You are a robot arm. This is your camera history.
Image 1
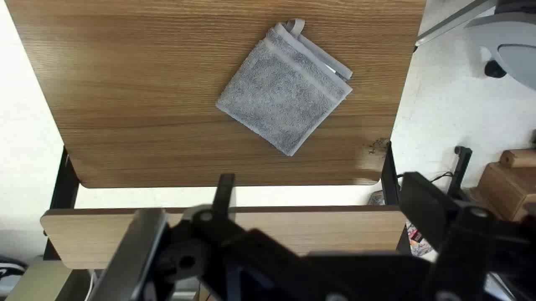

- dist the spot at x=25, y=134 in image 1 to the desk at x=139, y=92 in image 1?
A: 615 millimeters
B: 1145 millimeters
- B
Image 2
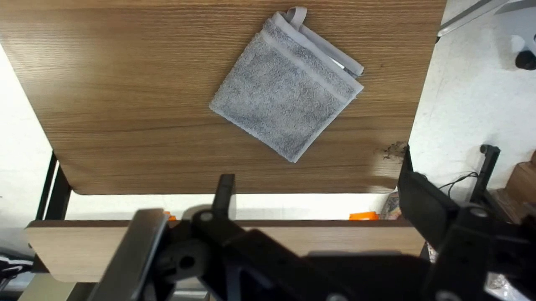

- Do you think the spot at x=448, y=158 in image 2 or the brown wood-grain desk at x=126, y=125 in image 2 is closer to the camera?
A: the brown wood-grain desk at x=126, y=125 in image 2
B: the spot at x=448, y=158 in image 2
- A
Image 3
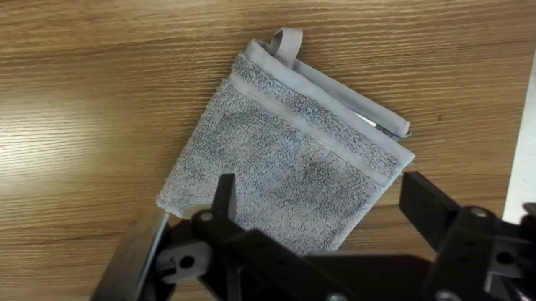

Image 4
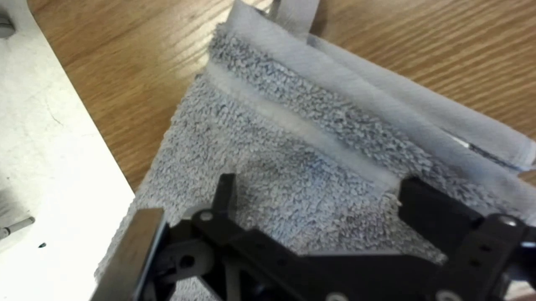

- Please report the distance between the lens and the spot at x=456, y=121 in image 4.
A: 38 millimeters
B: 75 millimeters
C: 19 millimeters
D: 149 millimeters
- D
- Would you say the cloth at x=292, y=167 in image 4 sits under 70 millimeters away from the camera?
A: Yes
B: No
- B
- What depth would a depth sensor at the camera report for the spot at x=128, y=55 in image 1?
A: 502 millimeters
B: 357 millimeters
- A
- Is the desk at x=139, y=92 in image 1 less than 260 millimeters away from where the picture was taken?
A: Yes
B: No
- B
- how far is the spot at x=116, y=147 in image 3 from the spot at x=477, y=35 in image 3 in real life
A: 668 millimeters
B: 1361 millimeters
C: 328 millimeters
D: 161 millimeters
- C
